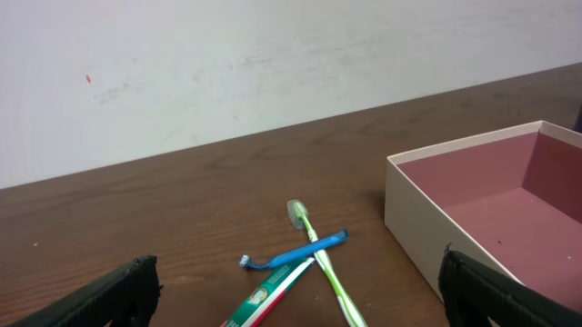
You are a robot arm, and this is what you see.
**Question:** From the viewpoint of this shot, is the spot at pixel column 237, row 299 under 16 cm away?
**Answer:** no

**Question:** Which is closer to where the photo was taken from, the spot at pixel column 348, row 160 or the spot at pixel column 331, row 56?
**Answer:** Pretty sure it's the spot at pixel column 348, row 160.

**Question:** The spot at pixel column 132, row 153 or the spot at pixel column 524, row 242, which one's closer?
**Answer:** That would be the spot at pixel column 524, row 242.

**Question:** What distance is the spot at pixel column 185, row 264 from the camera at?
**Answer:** I'd say 33.9 cm.

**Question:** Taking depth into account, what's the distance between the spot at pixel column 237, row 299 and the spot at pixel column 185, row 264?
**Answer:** 8.6 cm

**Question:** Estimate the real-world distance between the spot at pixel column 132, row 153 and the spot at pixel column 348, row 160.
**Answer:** About 43.1 cm, straight-line.

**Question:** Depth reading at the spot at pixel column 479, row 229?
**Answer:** The spot at pixel column 479, row 229 sits about 32.1 cm away.

